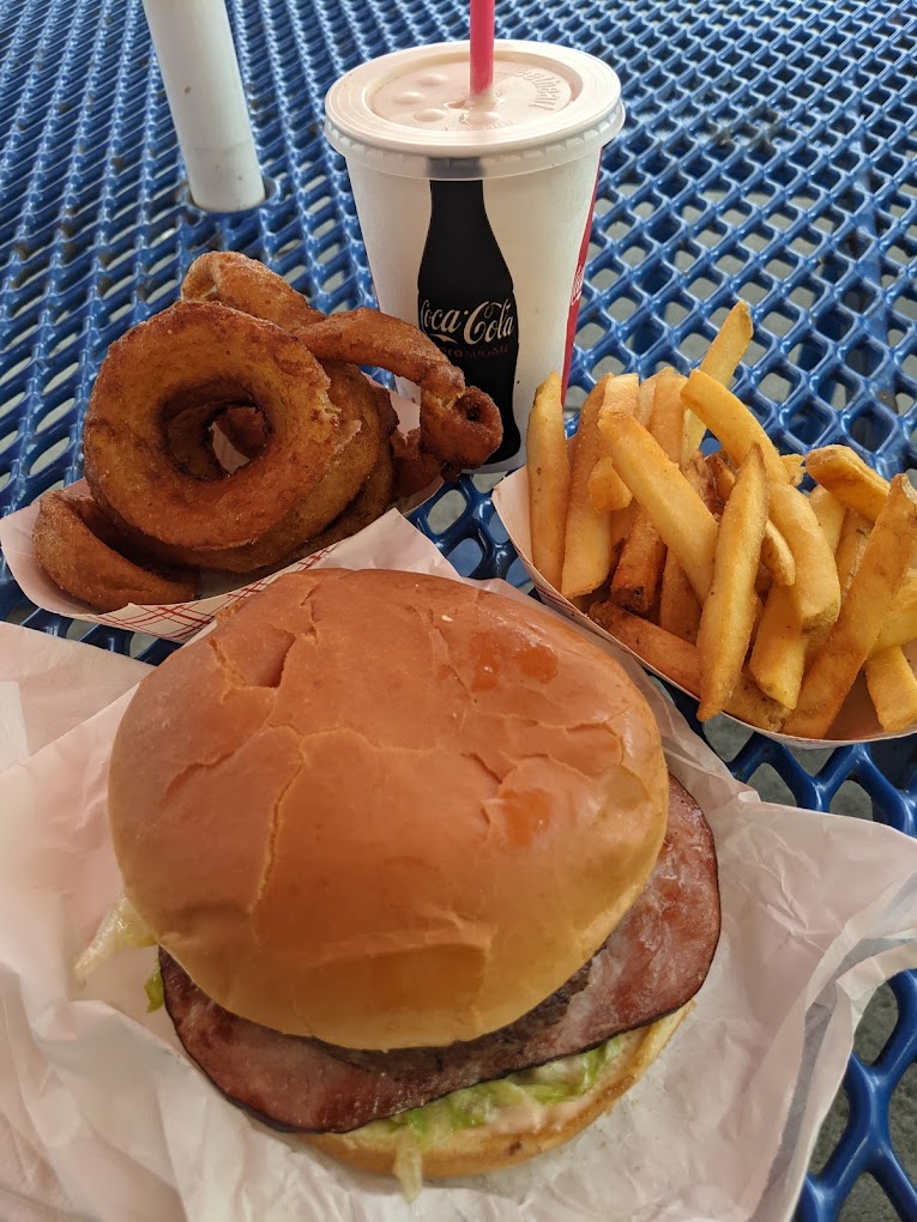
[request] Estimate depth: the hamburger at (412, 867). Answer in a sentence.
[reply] The estimated depth of the hamburger at (412, 867) from the camera is 24.2 cm.
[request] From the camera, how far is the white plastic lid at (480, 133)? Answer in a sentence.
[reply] From the look of it, the white plastic lid at (480, 133) is 32.2 cm from the camera.
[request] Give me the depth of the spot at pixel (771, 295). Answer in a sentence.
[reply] The range from the camera to the spot at pixel (771, 295) is 44.3 cm.
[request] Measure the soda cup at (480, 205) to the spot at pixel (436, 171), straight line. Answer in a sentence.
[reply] A string stretched from the soda cup at (480, 205) to the spot at pixel (436, 171) would measure 1.6 cm.
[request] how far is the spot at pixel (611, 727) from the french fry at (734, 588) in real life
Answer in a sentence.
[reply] The distance from the french fry at (734, 588) to the spot at pixel (611, 727) is 5.3 cm.
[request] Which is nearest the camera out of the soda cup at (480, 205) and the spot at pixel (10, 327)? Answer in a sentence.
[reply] Weighing the soda cup at (480, 205) against the spot at pixel (10, 327) for camera distance, the nearer is the soda cup at (480, 205).
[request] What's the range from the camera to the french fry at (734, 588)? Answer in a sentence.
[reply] The range from the camera to the french fry at (734, 588) is 29.1 cm.
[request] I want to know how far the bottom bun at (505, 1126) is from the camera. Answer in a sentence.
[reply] From the look of it, the bottom bun at (505, 1126) is 27.0 cm from the camera.
